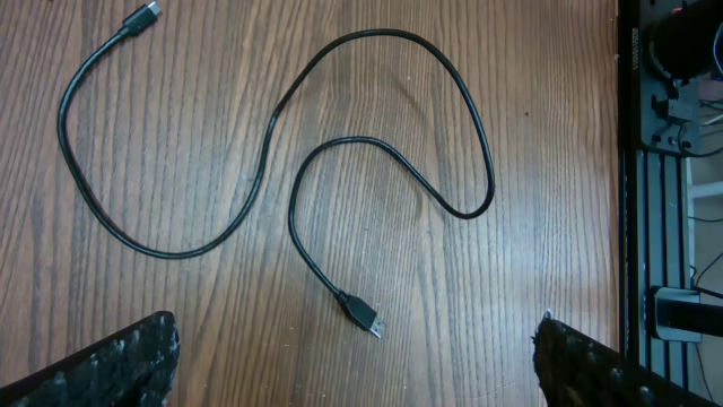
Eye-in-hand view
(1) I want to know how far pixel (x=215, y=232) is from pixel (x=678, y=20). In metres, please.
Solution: Roughly 0.434 metres in a straight line.
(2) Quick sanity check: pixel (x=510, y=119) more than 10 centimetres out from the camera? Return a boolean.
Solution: true
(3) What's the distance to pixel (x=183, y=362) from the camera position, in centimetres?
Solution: The camera is 25.9 centimetres from pixel (x=183, y=362).
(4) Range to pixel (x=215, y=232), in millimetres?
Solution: Close to 274 millimetres.
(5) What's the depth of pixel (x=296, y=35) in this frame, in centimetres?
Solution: Roughly 30.7 centimetres from the viewpoint.
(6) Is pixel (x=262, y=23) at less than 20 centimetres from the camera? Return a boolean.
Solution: false
